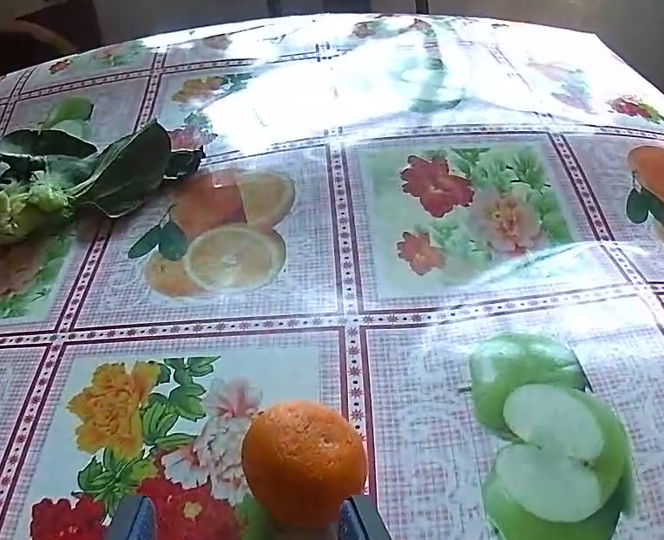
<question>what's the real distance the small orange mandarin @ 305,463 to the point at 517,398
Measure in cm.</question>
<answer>7.9</answer>
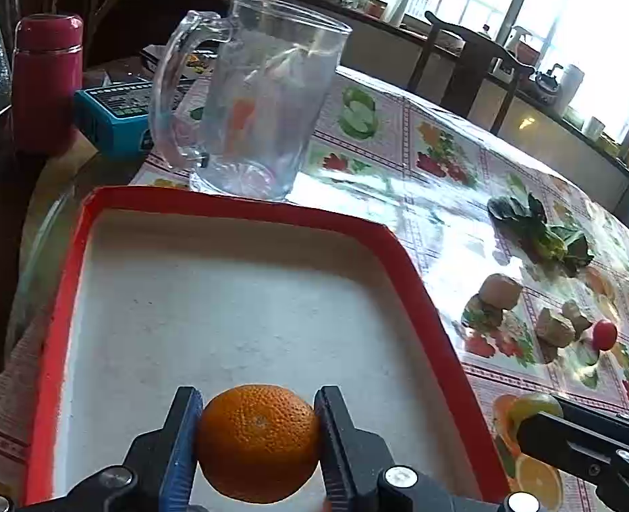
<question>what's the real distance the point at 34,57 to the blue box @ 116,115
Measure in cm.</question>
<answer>10.4</answer>
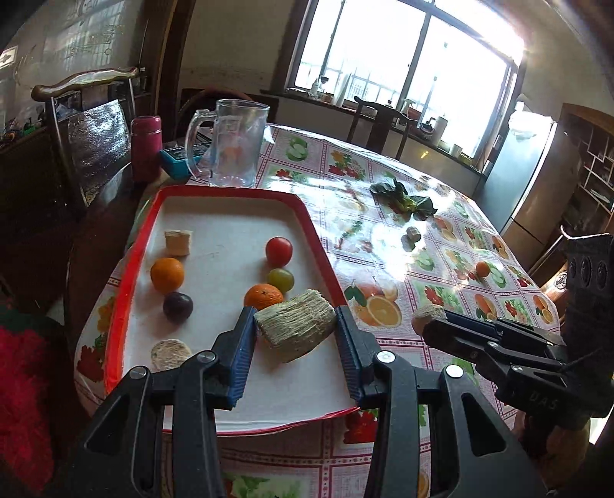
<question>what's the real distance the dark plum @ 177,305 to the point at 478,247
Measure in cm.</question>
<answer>64.1</answer>
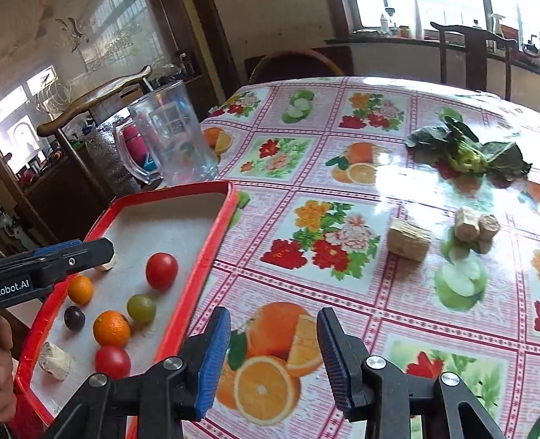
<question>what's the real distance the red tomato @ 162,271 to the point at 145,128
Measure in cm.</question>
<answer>19.2</answer>
